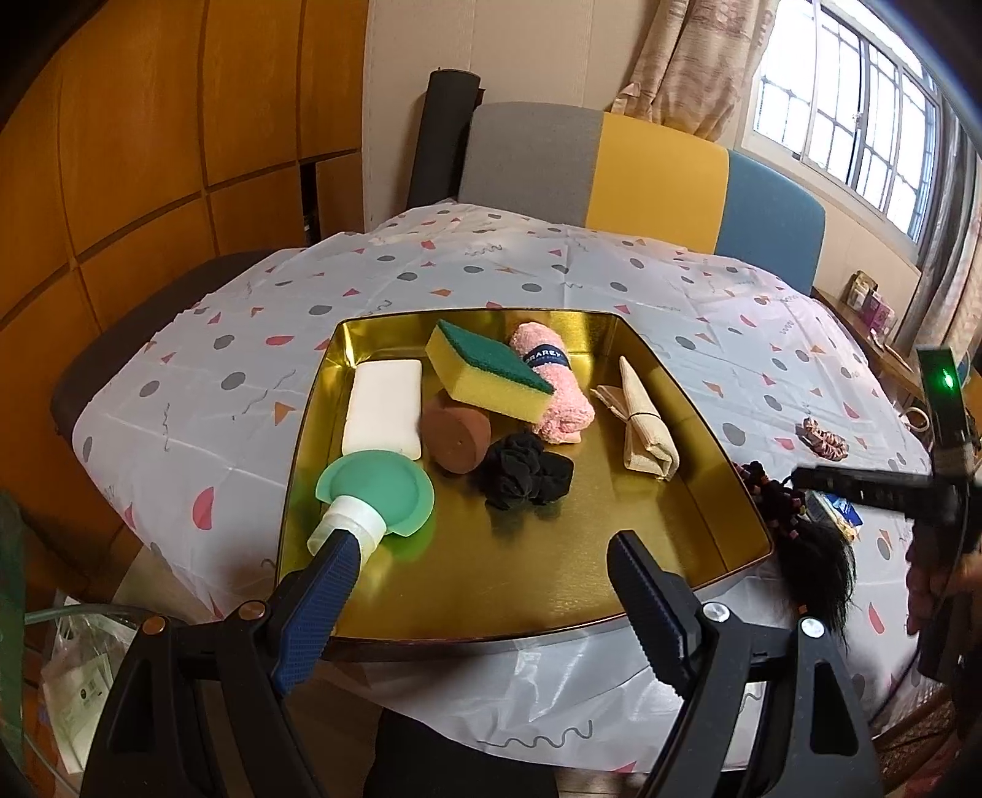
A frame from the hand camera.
### Which way, rightward or leftward in the camera's view, must the black scrunchie be slid to knock into the green silicone cup?
leftward

### Is the pink towel roll's pixel column index in the image higher than the white sponge located at (384, 407)'s?
yes

### Cutting the photo along a vertical line between the black scrunchie and the green silicone cup, which half, left or right, would the black scrunchie end up in?
right

### In which direction, left or right, would the beige cloth located at (645, 423) travel across the frame if it were taken away from the middle?
right

